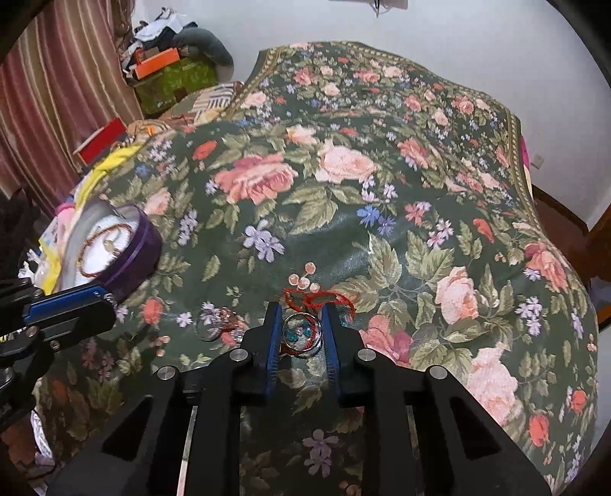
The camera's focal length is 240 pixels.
Q1. I want to know how far the point at 432,260 is from the camera.
A1. ~131 mm

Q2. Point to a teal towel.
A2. This image doesn't seem to have a teal towel in it.

Q3. Point to a floral bedspread, then give the depth in millimetres.
A3. 382,229, 143 mm

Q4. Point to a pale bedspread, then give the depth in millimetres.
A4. I can't tell, because I don't see any pale bedspread.

